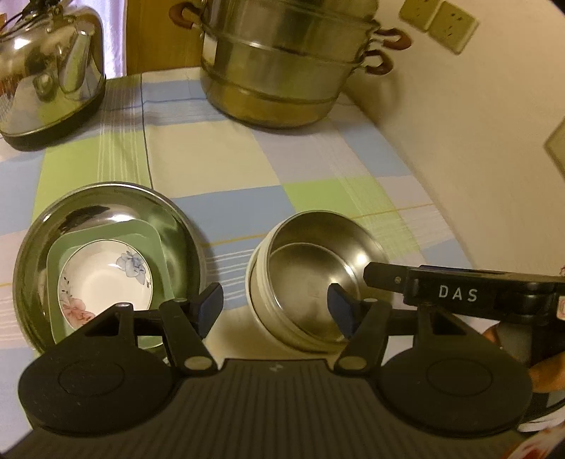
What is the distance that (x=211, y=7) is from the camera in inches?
10.48

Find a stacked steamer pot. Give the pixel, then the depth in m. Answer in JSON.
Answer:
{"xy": [283, 60], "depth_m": 0.299}

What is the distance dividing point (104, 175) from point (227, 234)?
0.617ft

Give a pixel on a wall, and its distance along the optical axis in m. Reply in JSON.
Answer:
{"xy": [476, 141], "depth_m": 0.339}

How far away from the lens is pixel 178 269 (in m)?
0.240

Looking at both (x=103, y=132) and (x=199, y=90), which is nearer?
(x=103, y=132)

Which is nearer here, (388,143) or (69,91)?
(69,91)

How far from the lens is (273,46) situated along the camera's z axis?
0.284 m

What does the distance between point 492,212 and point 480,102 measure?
189 mm

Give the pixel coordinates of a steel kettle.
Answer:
(46,70)

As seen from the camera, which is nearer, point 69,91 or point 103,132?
point 69,91

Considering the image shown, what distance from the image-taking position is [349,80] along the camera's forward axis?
0.567 meters

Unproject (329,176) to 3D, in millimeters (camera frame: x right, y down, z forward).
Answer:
(81, -74, 393)

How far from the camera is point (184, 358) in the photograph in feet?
0.202

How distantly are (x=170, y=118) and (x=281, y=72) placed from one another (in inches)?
7.49

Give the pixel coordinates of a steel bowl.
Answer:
[311,261]

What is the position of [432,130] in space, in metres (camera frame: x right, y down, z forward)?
(0.297, -0.180, 0.418)

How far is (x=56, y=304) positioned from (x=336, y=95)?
1.600 feet

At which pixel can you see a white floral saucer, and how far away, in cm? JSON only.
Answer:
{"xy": [102, 279], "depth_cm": 22.0}

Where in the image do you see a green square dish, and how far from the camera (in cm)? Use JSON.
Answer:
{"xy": [155, 233], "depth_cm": 25.5}

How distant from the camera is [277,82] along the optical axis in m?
0.327

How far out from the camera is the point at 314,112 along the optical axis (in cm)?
39.3

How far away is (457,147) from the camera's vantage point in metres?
0.377
